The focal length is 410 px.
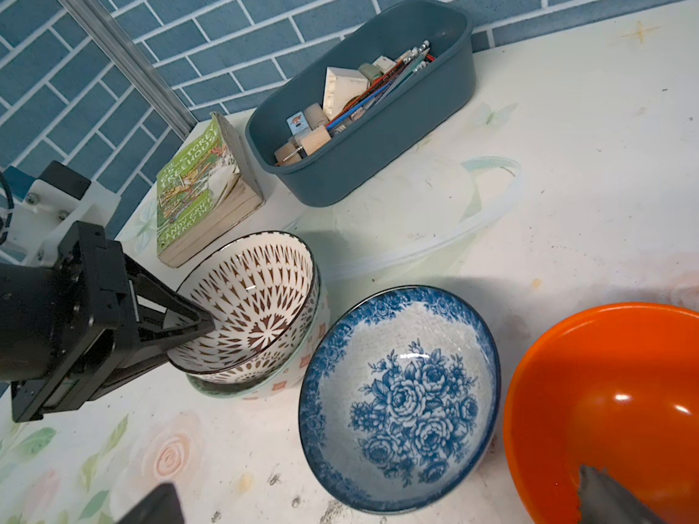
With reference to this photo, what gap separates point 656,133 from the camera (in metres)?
0.30

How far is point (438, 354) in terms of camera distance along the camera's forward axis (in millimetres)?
263

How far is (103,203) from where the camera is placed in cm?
23.5

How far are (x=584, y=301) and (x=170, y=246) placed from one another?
42.2cm

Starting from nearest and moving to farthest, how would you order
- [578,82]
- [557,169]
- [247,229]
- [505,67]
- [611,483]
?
[611,483] → [557,169] → [578,82] → [505,67] → [247,229]

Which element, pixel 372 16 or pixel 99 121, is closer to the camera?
pixel 372 16

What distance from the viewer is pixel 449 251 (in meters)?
0.33

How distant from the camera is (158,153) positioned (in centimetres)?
73.7

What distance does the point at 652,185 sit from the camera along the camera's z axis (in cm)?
28.3

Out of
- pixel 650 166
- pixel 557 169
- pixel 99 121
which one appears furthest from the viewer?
pixel 99 121

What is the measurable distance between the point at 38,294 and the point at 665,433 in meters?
0.31

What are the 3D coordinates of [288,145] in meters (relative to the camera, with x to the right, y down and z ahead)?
(-0.069, -0.126, 0.483)

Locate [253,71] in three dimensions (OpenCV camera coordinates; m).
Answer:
(-0.148, -0.278, 0.654)

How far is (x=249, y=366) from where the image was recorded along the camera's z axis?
26.4 centimetres

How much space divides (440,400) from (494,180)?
190mm

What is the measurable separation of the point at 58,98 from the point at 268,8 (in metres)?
0.33

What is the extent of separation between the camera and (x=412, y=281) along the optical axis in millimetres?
330

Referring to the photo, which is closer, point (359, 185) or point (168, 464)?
point (168, 464)

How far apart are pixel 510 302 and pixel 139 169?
0.66 meters

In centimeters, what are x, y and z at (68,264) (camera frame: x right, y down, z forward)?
(-14.2, 0.1, 21.8)

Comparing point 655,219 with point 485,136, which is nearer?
point 655,219

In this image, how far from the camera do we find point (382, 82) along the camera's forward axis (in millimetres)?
449

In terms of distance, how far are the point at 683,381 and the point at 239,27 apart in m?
0.63
